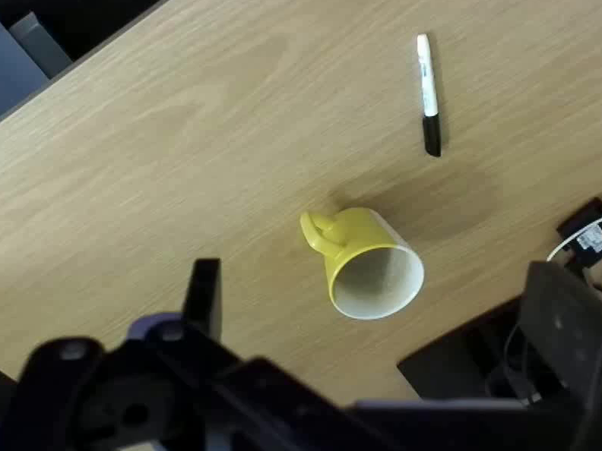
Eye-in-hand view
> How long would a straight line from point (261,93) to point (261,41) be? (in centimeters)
About 5.1 cm, straight-line.
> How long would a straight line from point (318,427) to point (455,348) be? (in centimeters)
About 76.2 cm, straight-line.
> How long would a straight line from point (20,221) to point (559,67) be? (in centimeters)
About 59.2 cm, straight-line.
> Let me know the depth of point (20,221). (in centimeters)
Point (20,221) sits about 57.6 cm away.
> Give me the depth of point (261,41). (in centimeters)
Estimated at 52.2 cm.
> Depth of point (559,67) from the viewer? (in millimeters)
599 mm from the camera.
